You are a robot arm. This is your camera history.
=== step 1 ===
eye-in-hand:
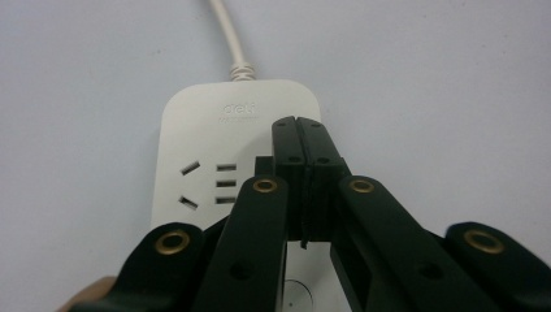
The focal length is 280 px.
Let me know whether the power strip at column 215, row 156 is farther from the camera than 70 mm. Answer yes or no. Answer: Yes.
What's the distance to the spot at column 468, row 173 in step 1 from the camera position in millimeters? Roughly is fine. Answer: 140 mm.
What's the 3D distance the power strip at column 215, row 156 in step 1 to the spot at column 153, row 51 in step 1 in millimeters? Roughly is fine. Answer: 101 mm.
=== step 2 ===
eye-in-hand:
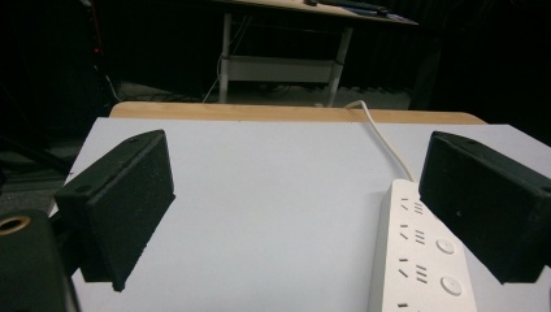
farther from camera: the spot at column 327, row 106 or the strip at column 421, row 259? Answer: The spot at column 327, row 106.
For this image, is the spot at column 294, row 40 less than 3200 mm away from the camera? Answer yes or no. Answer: Yes.
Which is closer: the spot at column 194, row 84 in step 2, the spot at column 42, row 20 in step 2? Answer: The spot at column 42, row 20 in step 2.
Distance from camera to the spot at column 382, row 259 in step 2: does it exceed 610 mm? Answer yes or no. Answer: No.
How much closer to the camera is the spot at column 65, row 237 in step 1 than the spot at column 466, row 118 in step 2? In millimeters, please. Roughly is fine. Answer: 542 mm.
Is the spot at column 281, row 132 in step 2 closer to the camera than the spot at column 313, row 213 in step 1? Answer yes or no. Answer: No.
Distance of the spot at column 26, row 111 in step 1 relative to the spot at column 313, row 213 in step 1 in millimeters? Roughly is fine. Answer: 180 mm.
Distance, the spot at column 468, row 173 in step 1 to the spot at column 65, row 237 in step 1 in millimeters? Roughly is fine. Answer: 201 mm.
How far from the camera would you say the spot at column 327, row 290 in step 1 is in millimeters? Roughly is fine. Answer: 93 mm.
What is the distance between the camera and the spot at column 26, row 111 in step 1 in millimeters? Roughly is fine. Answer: 163 mm.
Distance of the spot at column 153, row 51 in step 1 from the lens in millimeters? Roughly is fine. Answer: 174 mm.
